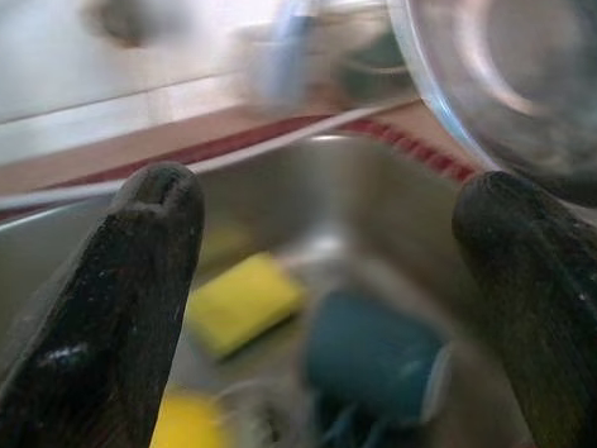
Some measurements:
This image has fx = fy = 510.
Operator: camera to the teal cup distance pls
(in centimetres) Just the number.
Robot: 35
Operator: How wide is the yellow sponge, for grasping purposes? (in centimetres) Just the number.
Robot: 7
Operator: How much does the yellow sponge measure along its longest side? (in centimetres) Just the number.
Robot: 10
Operator: How far from the camera would you say the yellow sponge is? (in centimetres) Just the number.
Robot: 46
